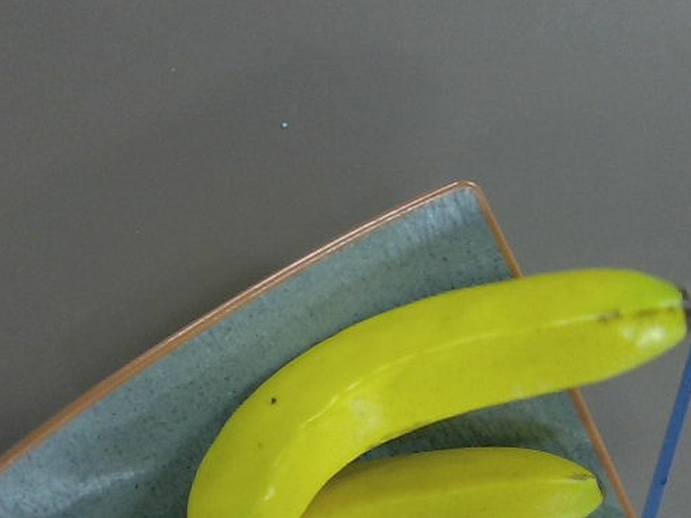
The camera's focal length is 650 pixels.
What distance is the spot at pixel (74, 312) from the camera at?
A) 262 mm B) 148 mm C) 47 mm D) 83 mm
A
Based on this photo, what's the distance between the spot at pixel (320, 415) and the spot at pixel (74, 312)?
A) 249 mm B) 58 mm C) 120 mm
C
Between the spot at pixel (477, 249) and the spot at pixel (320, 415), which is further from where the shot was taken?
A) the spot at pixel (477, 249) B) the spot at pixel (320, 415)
A
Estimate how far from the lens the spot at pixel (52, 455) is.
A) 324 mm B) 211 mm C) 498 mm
B
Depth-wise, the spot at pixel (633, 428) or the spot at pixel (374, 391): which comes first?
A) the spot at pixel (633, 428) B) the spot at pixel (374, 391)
B
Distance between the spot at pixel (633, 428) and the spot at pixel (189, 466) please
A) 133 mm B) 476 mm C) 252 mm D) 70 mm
C
